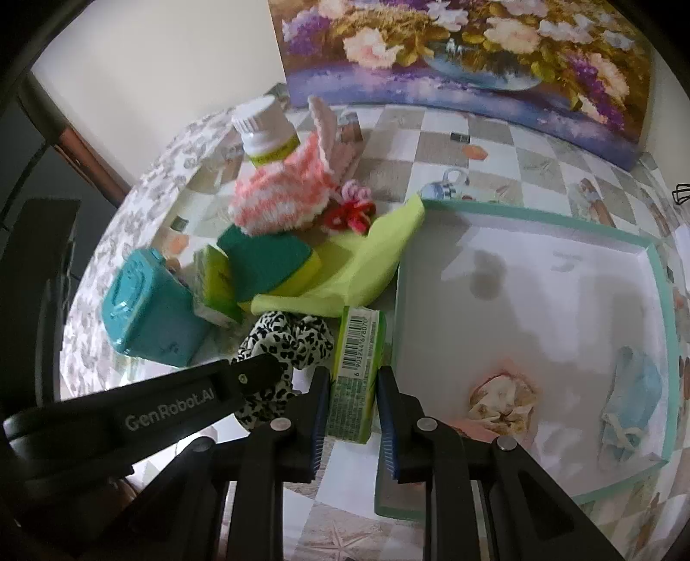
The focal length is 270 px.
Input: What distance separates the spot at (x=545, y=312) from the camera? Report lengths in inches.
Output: Around 6.7 inches.
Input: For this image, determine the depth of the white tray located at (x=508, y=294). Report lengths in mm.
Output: Roughly 183 millimeters.
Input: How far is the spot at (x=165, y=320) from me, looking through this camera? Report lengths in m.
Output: It's 0.172 meters away.
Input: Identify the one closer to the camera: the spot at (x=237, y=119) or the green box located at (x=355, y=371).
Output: The green box located at (x=355, y=371).
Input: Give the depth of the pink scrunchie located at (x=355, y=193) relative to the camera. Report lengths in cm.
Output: Roughly 22.3 centimeters from the viewpoint.
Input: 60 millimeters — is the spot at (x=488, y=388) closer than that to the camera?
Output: no
